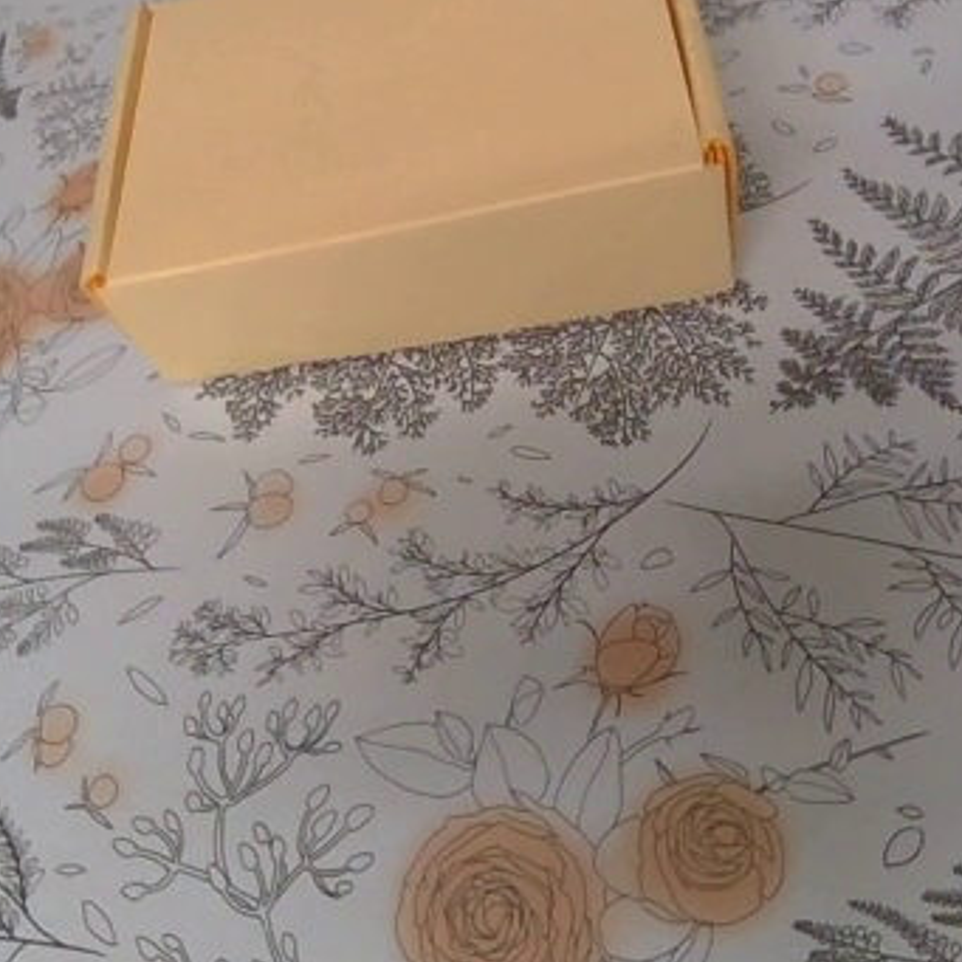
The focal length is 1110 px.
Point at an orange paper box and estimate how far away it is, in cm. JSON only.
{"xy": [410, 142], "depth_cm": 25.8}
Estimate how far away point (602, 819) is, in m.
0.210
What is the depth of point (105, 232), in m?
0.265
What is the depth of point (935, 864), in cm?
19.3
